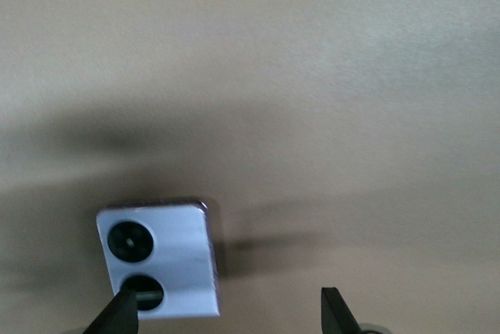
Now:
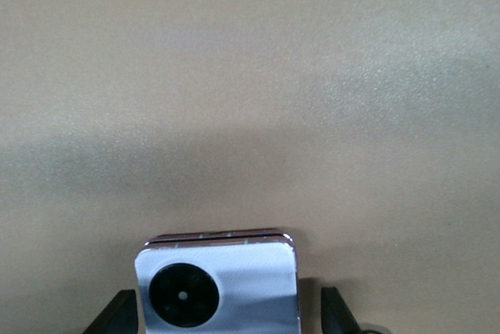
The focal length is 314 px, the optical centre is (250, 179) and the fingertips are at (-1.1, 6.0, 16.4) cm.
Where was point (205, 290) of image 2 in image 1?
[144, 239]
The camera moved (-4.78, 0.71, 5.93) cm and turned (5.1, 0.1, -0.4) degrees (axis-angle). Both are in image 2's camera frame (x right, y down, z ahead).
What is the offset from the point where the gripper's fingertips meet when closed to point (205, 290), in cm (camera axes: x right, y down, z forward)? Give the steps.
Same point in image 1: (144, 239)
Lens distortion: small
Without the rotation = (144, 239) rotated by (-5.1, -0.1, 0.4) degrees = (141, 268)
Parallax in x = 141 − 205 = -64 px
Pixels from centre = 141 − 250 = -109 px
Depth = (focal length × move right − pixels from centre × move ahead) ÷ parallax = (314 × (-4.78) − (-109) × 5.93) ÷ (-64) = (-1500.92 − (-646.37)) ÷ (-64) = -854.55 ÷ (-64) = 13.4 cm
Right of the camera = (x − centre x) × depth ÷ focal length = (205 − 250) × 13.4 ÷ 314 = -1.9 cm
Down from the camera = (y − centre y) × depth ÷ focal length = (290 − 179) × 13.4 ÷ 314 = 4.7 cm
From the fingertips = (right, down, depth) − fingertips = (-1.9, 4.7, 13.4) − (-1.1, 6.0, 16.4) = (-0.8, -1.3, -3.0) cm
Between the fingers? maybe
